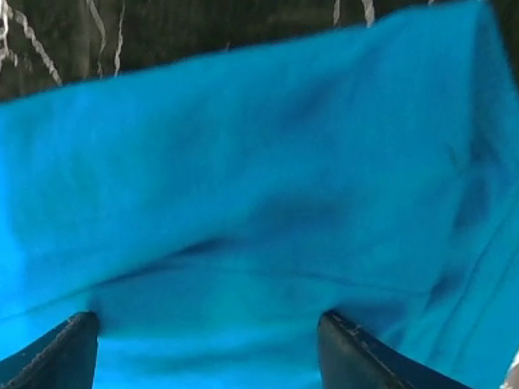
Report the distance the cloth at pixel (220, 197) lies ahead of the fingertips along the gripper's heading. About 2.0 centimeters.
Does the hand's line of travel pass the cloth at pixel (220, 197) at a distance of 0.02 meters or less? Nope.
